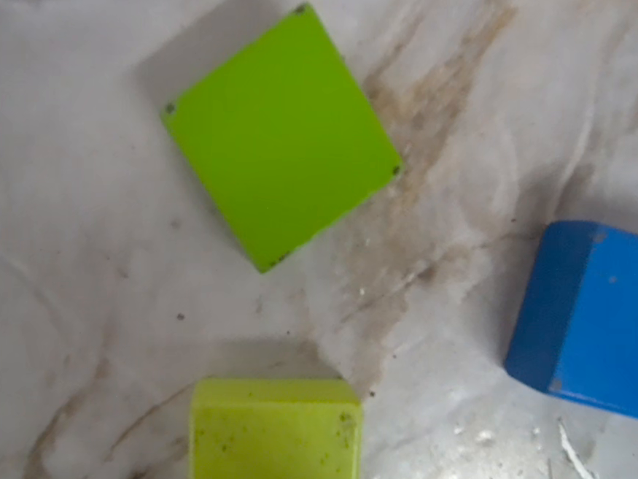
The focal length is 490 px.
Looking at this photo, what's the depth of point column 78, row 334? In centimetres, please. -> 9.1 cm
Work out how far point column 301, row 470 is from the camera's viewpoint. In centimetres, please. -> 8.1 cm
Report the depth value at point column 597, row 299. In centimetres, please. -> 9.0 cm
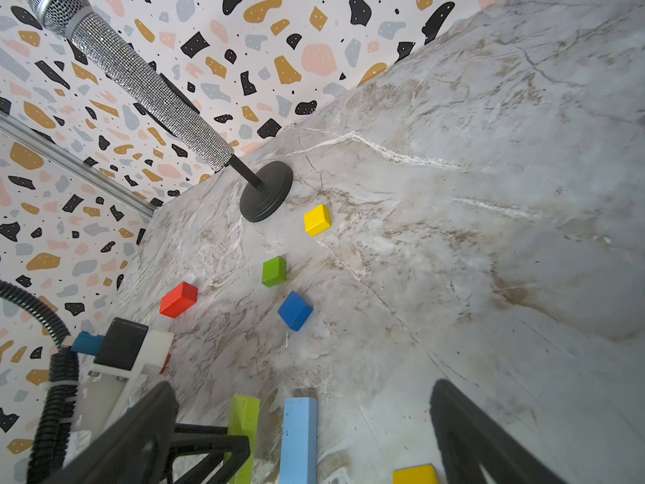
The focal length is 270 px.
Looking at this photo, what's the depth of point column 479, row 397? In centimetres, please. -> 19.4 cm
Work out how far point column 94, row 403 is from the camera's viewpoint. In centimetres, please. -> 17.9 cm
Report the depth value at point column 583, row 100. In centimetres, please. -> 25.0 cm
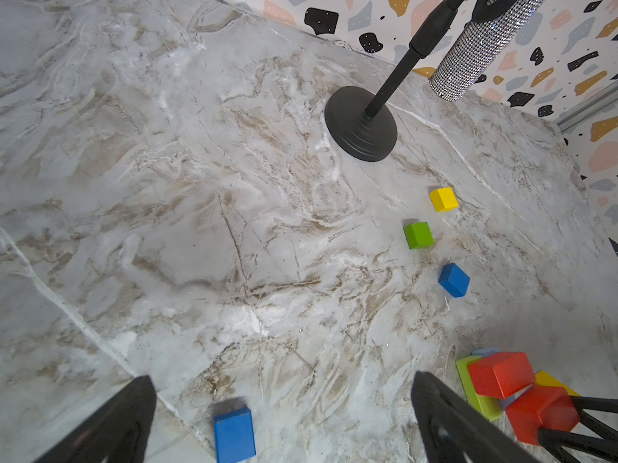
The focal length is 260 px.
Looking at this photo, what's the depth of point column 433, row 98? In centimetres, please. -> 51.3 cm
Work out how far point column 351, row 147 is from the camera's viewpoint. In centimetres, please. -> 36.5 cm
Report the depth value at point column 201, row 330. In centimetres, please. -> 22.2 cm
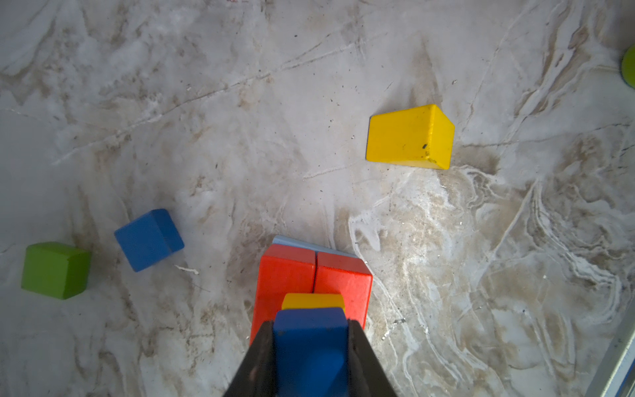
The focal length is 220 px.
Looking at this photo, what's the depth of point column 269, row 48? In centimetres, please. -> 15.3 cm
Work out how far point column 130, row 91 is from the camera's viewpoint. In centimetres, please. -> 15.7 cm
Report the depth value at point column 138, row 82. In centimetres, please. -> 15.6 cm
